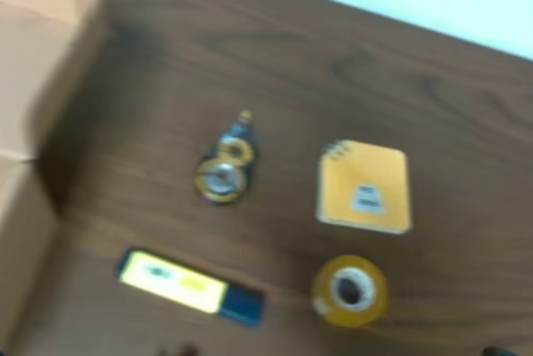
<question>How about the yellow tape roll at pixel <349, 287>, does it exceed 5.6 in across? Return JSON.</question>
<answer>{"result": false}</answer>
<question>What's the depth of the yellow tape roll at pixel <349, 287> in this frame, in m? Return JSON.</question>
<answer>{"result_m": 0.378}</answer>
